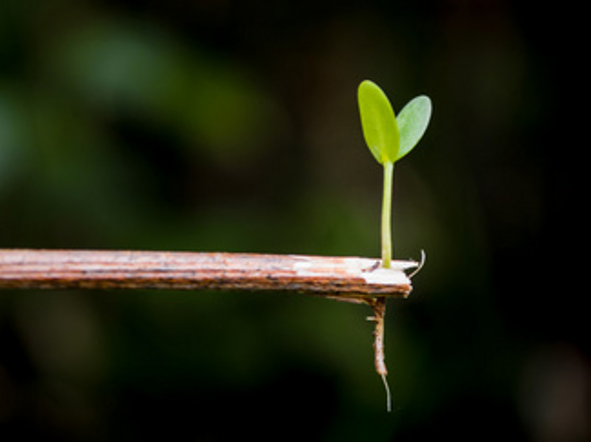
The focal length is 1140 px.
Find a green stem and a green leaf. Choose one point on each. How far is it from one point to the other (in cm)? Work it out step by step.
Green stem: at (386, 215), depth ≈ 22.3 cm
Green leaf: at (379, 122), depth ≈ 21.6 cm
Gap in the image plane ≈ 1.8 cm
Depth gap = 22.3 - 21.6 = 0.7 cm
Distance = √(gap in the image plane² + depth gap²) = √(1.8² + 0.7²) = 1.9 cm
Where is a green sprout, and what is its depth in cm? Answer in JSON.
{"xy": [388, 153], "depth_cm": 22.2}
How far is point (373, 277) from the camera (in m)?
0.216
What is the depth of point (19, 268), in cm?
21.1
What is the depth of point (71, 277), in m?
0.211
